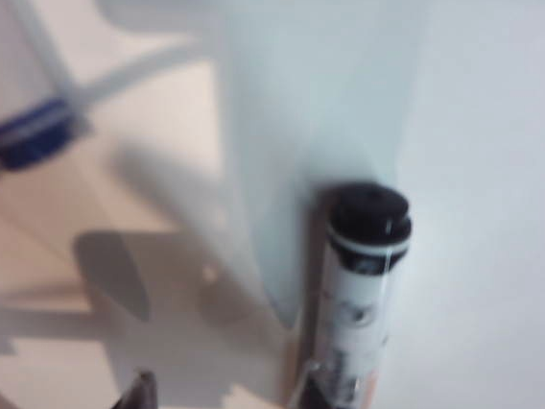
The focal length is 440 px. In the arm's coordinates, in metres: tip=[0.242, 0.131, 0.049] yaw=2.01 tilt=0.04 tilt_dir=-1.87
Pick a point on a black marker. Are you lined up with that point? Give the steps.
Black marker: at (364, 271)
Where the gripper would land: (237, 318)
Offset right in the picture ~ 0.027 m
Offset up in the picture ~ 0.028 m
Picture right, in the arm's axes = (cos(yaw), sin(yaw)) = (cos(2.01), sin(2.01)) = (-0.425, 0.905)
Picture up, in the arm's axes = (-sin(yaw), cos(yaw)) = (-0.905, -0.425)
Move = offset right * picture right + offset up * picture up = 0.027 * (-0.425, 0.905) + 0.028 * (-0.905, -0.425) = (-0.037, 0.013) m
Goal = tip + move = (0.242, 0.131) + (-0.037, 0.013) = (0.205, 0.144) m
Distance to move = sqrt((-0.037)**2 + 0.013**2) = 0.039 m
Lined up (within 0.02 m)? 0.039 >= 0.02, so no
